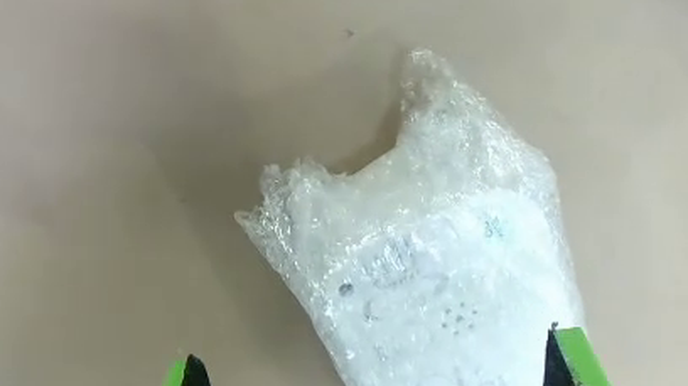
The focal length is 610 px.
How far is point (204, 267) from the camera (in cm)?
21.7
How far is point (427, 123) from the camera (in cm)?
17.5
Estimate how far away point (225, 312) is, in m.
0.224
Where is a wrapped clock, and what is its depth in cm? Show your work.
Location: (435, 297)
Endpoints: (333, 361), (563, 229)
Size in pixels = √((563 − 333)² + (361 − 229)²) = 265 px
Actual size ≈ 7.9 cm
Distance = focal length × actual size / size in pixels = 610 × 7.9 / 265 = 18.2 cm
